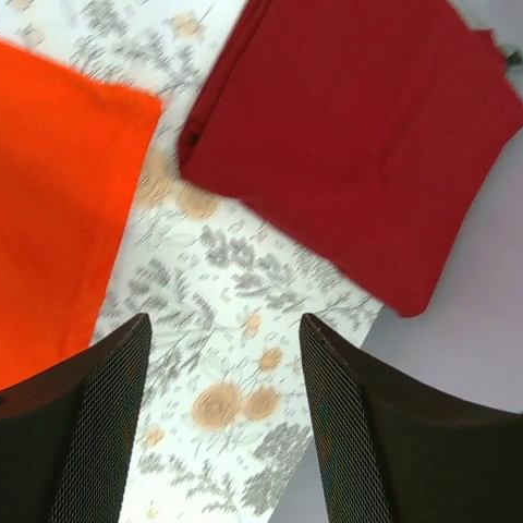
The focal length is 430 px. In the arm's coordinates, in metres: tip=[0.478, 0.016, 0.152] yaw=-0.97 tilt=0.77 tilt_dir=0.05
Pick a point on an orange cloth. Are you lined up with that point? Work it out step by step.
Orange cloth: pixel (11, 155)
Going straight down, the gripper lands at: (127, 251)
Gap right in the picture ≈ -0.060 m
Gap up in the picture ≈ 0.058 m
Picture right, in the arm's axes = (cos(yaw), sin(yaw)) = (cos(-0.97), sin(-0.97)) = (0.565, -0.825)
Picture up, in the arm's axes = (-sin(yaw), cos(yaw)) = (0.825, 0.565)
Move = gap right × picture right + gap up × picture up = -0.060 × (0.565, -0.825) + 0.058 × (0.825, 0.565) = (0.014, 0.082) m
Target = tip + move = (0.478, 0.016) + (0.014, 0.082) = (0.492, 0.098) m
Distance to move = √(0.014² + 0.082²) = 0.083 m
Lined up (within 0.02 m)? 0.083 ≥ 0.02, so no
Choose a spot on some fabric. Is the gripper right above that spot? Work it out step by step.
Fabric: pixel (364, 117)
Going straight down, the gripper lands at: (127, 251)
Gap right in the picture ≈ 0.164 m
Gap up in the picture ≈ 0.085 m
Picture right, in the arm's axes = (cos(yaw), sin(yaw)) = (cos(-0.97), sin(-0.97)) = (0.565, -0.825)
Picture up, in the arm's axes = (-sin(yaw), cos(yaw)) = (0.825, 0.565)
Move = gap right × picture right + gap up × picture up = 0.164 × (0.565, -0.825) + 0.085 × (0.825, 0.565) = (0.163, -0.087) m
Target = tip + move = (0.478, 0.016) + (0.163, -0.087) = (0.641, -0.071) m
Distance to move = √(0.163² + (-0.087)²) = 0.185 m
Lined up (within 0.02 m)? 0.185 ≥ 0.02, so no
